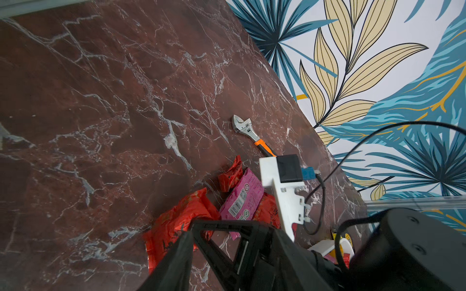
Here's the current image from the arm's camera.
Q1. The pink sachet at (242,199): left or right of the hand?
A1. right

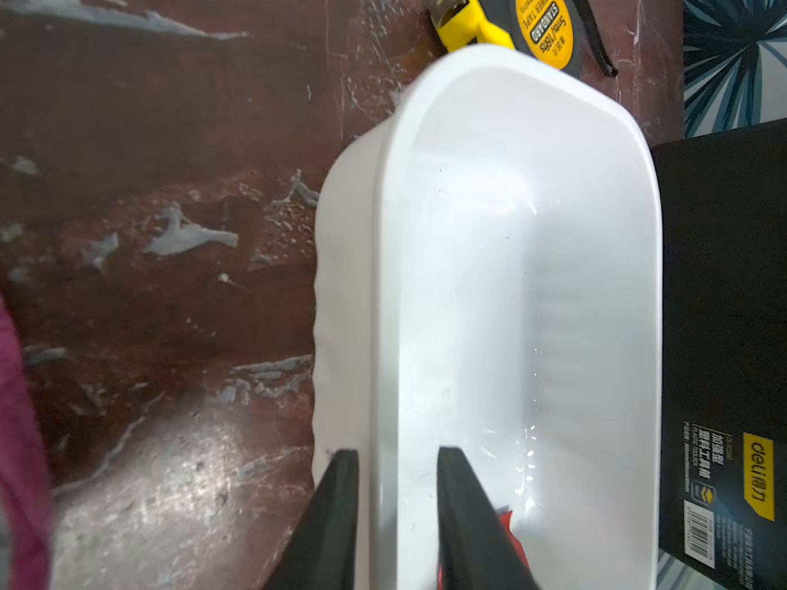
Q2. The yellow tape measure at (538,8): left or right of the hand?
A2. right

